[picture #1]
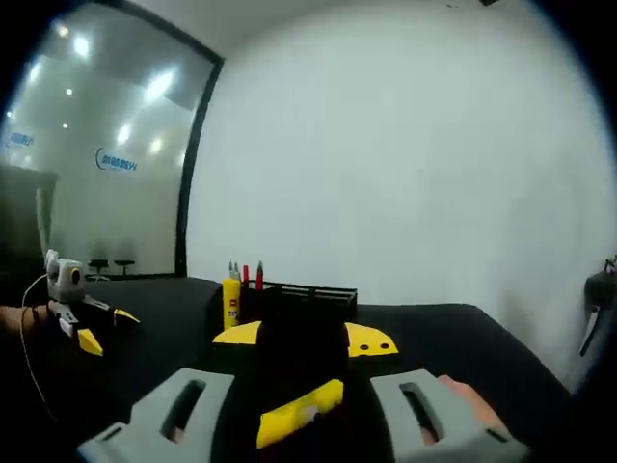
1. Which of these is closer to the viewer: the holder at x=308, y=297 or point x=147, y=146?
The holder at x=308, y=297.
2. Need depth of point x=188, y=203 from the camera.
95.4 cm.
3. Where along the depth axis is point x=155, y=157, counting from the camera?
78.2 cm.
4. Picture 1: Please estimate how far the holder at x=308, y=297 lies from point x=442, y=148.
56.3 cm.
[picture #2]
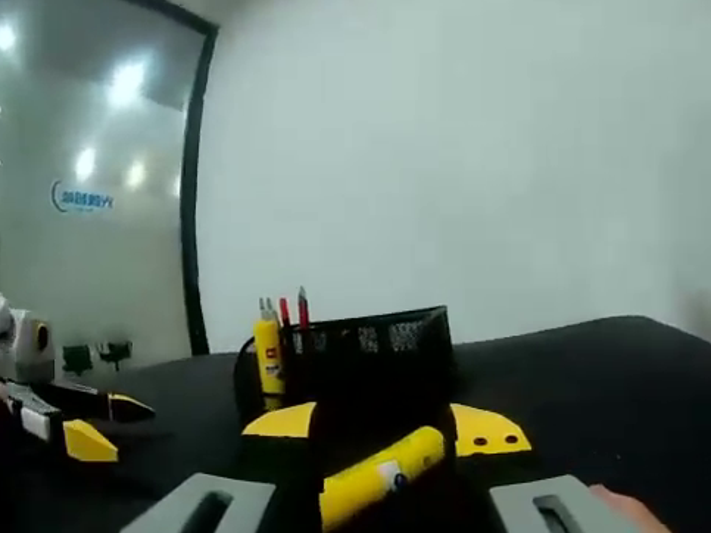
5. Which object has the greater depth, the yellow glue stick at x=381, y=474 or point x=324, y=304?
Point x=324, y=304.
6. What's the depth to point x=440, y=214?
60.6 cm.
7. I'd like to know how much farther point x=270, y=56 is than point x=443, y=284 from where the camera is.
28.3 cm.
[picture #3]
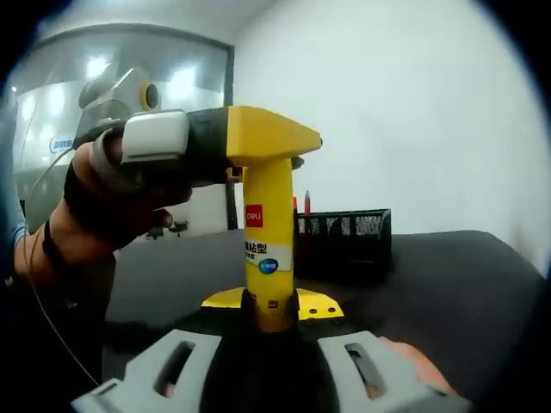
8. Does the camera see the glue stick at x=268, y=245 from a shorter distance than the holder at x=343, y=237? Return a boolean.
True
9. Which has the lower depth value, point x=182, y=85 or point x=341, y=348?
Point x=341, y=348.
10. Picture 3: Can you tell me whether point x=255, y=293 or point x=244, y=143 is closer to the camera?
Point x=244, y=143.
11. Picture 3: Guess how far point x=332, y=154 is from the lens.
64.2 cm.
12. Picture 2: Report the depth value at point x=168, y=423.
30.2 cm.
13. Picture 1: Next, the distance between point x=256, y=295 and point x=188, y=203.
88.1 cm.
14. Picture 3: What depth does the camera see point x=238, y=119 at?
7.2 cm.
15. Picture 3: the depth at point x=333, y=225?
30.8 cm.
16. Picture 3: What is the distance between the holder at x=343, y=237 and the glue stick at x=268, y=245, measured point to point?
23.3 cm.
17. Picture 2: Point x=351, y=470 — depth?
15.1 cm.
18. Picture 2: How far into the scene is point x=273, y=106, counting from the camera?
85.6 cm.
